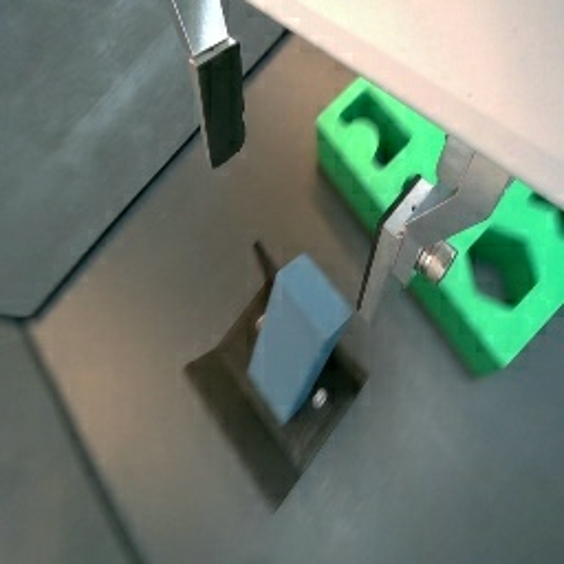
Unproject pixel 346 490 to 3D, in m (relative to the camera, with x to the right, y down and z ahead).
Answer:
(0.062, 0.136, 0.296)

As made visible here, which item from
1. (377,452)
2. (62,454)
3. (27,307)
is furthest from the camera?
(27,307)

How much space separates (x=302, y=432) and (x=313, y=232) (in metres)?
0.151

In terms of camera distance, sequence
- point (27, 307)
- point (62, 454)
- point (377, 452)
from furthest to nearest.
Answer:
point (27, 307)
point (62, 454)
point (377, 452)

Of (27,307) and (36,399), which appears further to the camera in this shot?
(27,307)

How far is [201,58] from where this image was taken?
0.452 ft

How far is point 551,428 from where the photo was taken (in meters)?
0.285

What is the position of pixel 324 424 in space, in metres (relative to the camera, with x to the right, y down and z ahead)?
(0.044, 0.095, 0.305)

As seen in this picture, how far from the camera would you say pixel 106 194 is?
383mm

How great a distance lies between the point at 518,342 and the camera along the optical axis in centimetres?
25.9

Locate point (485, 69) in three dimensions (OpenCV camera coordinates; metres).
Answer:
(0.037, -0.028, 0.060)

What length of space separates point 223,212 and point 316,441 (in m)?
0.204

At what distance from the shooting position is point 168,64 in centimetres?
38.4

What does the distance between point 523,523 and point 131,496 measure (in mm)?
337

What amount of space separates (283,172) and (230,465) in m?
0.234

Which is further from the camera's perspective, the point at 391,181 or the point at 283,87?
the point at 283,87

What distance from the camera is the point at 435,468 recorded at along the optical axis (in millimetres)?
291

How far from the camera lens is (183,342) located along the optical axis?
1.151 ft

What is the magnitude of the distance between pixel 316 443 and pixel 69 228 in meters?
0.312

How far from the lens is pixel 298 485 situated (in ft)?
0.993

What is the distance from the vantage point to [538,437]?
28.5 centimetres

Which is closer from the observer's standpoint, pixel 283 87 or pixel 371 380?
pixel 371 380

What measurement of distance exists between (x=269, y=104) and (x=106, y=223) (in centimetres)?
21.5
